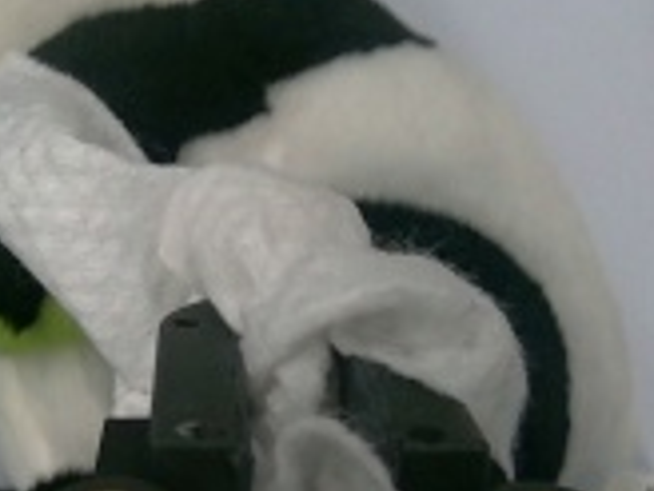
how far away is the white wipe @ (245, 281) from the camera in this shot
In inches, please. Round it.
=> Around 4 inches.
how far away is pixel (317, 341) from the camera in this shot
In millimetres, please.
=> Around 96 millimetres.
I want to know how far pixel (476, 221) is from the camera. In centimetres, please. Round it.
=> Around 15 centimetres.
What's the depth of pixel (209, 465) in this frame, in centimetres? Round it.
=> Around 7 centimetres.
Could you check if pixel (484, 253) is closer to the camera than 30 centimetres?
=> Yep.
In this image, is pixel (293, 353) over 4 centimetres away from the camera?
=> Yep.
